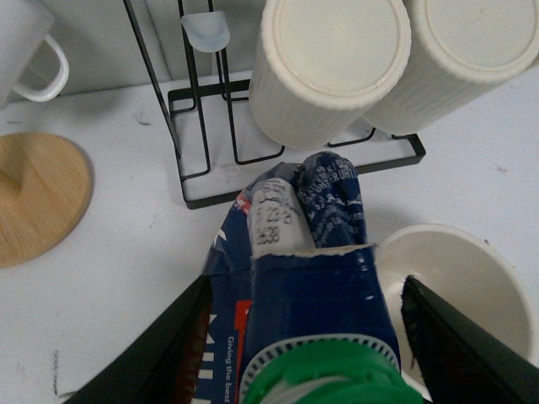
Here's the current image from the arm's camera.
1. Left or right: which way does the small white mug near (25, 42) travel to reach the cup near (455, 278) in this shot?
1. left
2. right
2
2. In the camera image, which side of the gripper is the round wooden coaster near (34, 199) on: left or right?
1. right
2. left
2
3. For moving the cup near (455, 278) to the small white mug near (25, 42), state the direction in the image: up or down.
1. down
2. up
2
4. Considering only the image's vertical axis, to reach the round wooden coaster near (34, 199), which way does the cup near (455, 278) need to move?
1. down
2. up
2
